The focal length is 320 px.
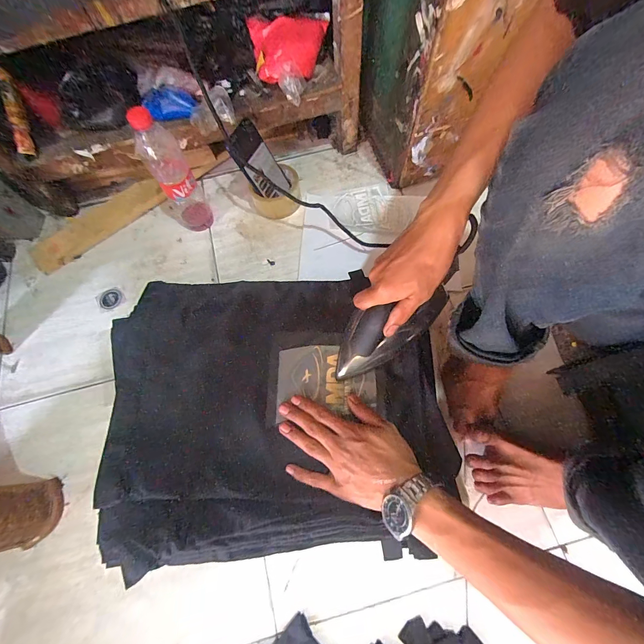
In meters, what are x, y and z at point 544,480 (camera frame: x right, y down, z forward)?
(0.290, 0.206, 0.424)

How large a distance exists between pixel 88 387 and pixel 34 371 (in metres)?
0.105

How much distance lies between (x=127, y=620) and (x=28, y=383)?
389mm

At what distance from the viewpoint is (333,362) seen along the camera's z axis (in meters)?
0.452

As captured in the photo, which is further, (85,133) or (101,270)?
(101,270)

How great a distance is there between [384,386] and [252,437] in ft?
0.604

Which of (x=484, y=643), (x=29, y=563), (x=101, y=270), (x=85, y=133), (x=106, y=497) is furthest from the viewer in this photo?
(x=101, y=270)

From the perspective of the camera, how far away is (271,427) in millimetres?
420

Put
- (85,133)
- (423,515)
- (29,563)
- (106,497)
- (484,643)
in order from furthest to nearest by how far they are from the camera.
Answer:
(85,133) → (29,563) → (484,643) → (106,497) → (423,515)

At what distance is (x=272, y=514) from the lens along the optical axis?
1.208 feet

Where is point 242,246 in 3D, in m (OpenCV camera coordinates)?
(-0.156, -0.148, 0.640)

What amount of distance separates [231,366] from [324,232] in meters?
0.326

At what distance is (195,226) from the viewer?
64.6cm

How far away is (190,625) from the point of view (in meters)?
0.425

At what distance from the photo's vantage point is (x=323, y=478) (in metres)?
0.385

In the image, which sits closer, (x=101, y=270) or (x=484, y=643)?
(x=484, y=643)

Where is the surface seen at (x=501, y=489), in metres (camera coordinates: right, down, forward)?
(0.243, 0.226, 0.439)

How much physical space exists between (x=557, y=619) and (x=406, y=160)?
614 millimetres

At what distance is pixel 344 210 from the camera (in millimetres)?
644

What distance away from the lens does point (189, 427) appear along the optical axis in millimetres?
413

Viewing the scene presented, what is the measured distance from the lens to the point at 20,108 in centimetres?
49.1

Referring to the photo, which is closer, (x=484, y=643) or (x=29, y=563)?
(x=484, y=643)

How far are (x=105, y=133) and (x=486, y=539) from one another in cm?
77.4
